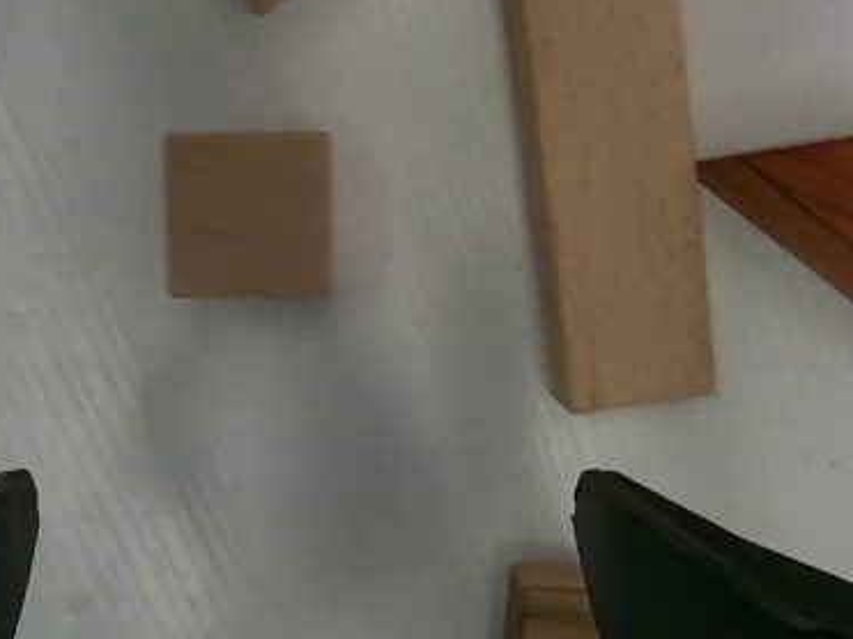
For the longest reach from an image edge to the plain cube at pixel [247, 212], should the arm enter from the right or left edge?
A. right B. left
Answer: A
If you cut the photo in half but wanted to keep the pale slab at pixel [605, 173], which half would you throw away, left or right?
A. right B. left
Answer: B
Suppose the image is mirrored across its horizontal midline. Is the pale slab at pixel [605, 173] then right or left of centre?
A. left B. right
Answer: B
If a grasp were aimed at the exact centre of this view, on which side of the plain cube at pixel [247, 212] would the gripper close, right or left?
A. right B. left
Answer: A
